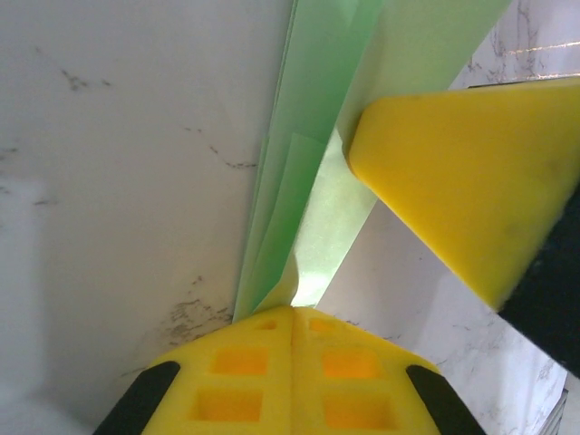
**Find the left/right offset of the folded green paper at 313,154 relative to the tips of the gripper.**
Right: 5 millimetres

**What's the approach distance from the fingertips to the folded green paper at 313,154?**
~16 millimetres

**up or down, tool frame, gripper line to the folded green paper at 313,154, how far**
Up: 43 millimetres

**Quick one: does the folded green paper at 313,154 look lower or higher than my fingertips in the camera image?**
Higher

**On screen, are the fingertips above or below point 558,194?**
Below

